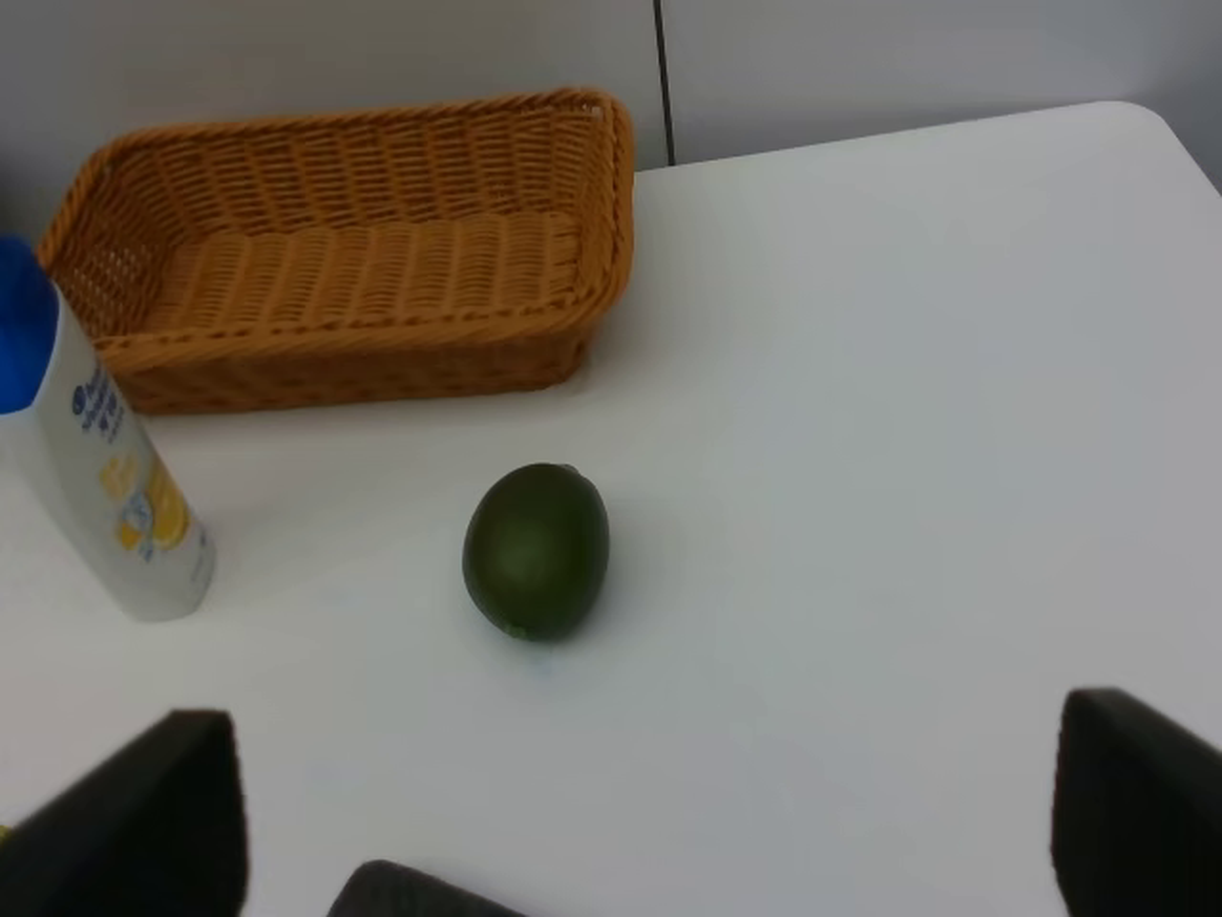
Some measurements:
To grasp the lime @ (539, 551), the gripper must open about 5.5 cm.
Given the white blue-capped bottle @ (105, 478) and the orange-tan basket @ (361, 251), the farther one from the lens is the orange-tan basket.
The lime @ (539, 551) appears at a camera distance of 43.0 cm.
